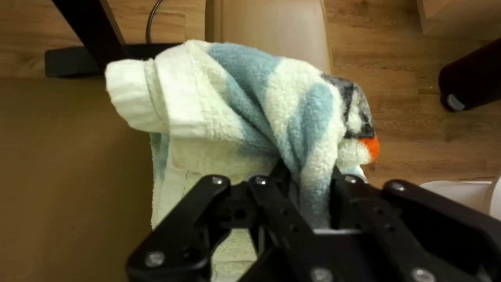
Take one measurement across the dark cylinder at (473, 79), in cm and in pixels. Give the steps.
Real size ≈ 19.3 cm
Edge pixels: (465, 55), (482, 104)
Apparent size = √((482 − 465)² + (104 − 55)²) = 52 px
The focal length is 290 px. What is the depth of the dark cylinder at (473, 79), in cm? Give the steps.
Distance from the camera = focal length × real size / apparent size = 290 × 19.3 / 52 = 107.6 cm
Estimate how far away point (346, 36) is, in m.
1.08
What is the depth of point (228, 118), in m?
0.15
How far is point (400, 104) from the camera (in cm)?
107.8
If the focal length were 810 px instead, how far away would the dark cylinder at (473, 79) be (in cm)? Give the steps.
Distance from the camera = focal length × real size / apparent size = 810 × 19.3 / 52 = 300.6 cm
